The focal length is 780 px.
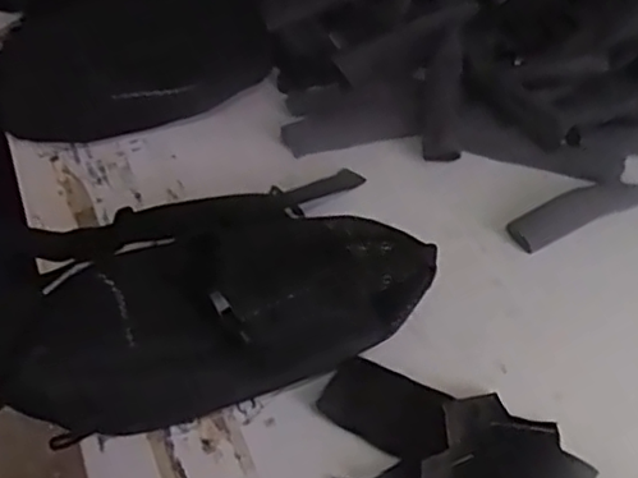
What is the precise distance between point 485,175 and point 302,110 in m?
0.19

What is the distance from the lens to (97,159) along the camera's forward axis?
710 millimetres

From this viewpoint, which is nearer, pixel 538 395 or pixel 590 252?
pixel 538 395

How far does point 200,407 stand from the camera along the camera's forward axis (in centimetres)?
49.8

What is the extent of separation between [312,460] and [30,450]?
1010mm

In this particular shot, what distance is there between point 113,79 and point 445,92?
1.002 feet

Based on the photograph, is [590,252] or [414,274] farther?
[590,252]

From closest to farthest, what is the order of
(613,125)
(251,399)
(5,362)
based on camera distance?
(5,362)
(251,399)
(613,125)

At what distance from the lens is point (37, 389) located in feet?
1.53

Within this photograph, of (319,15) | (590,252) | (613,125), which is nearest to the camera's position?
(590,252)

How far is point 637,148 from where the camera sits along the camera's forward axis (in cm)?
68.2

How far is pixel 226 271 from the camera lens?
1.704 ft

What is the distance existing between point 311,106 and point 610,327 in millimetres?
350

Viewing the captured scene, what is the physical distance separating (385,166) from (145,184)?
0.21 m

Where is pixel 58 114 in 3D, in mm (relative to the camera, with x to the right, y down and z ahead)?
(-247, -119, 758)

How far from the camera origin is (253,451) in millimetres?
506

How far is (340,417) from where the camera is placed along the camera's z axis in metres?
0.51

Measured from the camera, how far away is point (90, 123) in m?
0.77

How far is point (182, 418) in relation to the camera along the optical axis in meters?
0.50

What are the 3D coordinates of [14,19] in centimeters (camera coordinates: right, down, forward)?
(-33.3, -24.1, 87.8)

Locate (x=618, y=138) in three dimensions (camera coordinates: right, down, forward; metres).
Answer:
(0.268, -0.090, 0.687)

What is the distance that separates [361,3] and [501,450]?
468mm

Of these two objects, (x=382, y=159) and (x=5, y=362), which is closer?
(x=5, y=362)
